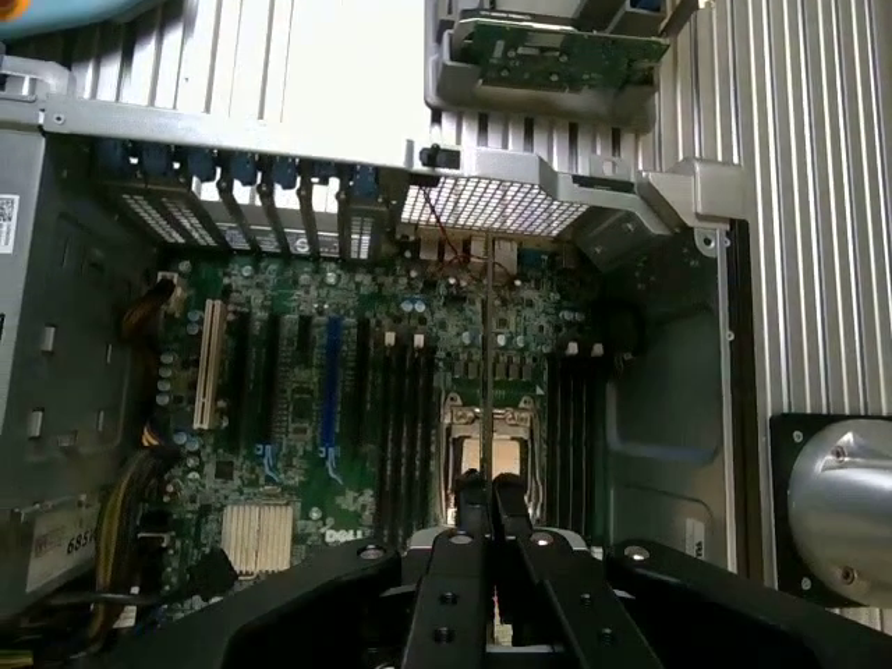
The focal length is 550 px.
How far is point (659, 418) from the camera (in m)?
0.35
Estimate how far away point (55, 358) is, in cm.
25.5
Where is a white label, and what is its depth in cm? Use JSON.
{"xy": [63, 544], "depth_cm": 27.7}
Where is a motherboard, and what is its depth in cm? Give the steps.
Position in the image: (324, 390)
Edges: (168, 424), (586, 408)
Size in pixels = √((586 − 168)² + (424 − 408)²) = 418 px
Physical size ≈ 29.6 cm
Distance = focal length × physical size / size in pixels = 550 × 29.6 / 418 = 38.9 cm
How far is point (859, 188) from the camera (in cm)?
52.1
